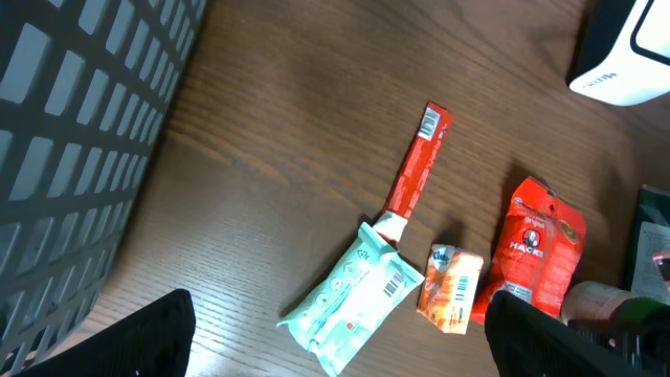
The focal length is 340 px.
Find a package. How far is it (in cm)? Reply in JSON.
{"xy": [540, 244], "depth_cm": 33.2}
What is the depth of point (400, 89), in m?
0.354
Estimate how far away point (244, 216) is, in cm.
32.9
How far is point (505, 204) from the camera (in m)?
0.373
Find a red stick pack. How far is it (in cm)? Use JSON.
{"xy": [438, 119], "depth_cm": 35.5}
